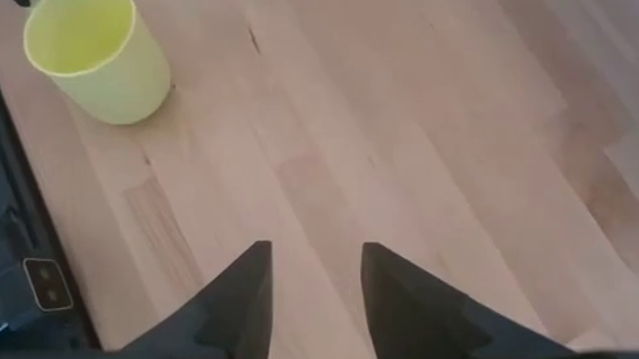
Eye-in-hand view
Tell me which of the point at (198,313) and the point at (609,1) sits nearer to the lens.
=> The point at (198,313) is in front.
Which of the two, the point at (128,87) or the point at (438,51), is further from the camera?
=> It's the point at (438,51).
Need to know how much deeper the point at (379,13) is than the point at (96,264). A rough figure will do.
=> It's 9 cm farther away.
depth of the point at (229,45)
A rough figure will do.
=> Roughly 41 cm.
Distance of the point at (198,313) relative to the point at (229,45)? A rough figure will do.
=> approx 38 cm
